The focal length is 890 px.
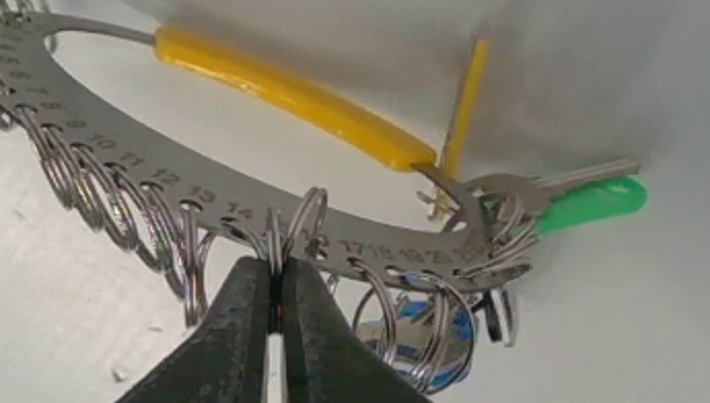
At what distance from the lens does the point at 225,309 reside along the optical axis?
0.118 metres

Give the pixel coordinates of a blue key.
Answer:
[429,336]

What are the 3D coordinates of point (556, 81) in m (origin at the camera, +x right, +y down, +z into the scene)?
(0.054, -0.033, 0.244)

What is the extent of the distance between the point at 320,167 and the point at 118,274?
0.067 metres

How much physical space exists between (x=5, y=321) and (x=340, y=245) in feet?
0.459

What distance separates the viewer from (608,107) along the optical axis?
0.809ft

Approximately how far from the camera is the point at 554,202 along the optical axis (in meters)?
0.243

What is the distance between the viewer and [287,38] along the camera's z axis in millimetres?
240

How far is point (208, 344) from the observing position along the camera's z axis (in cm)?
10.4

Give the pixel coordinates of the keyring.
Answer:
(227,198)

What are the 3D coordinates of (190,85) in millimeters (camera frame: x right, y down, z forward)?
(-46, -32, 242)

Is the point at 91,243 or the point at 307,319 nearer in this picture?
the point at 307,319

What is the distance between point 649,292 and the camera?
0.850ft

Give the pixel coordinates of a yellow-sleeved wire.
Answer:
(291, 93)

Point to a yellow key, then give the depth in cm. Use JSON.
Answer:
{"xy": [466, 105], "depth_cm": 24.2}

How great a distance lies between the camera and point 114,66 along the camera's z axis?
9.46 inches

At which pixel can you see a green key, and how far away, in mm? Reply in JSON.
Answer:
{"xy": [595, 204], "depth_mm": 248}

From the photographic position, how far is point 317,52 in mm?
241

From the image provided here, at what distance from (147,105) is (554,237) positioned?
120mm

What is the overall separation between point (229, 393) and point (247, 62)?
15.9cm

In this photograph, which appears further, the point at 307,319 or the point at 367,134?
the point at 367,134
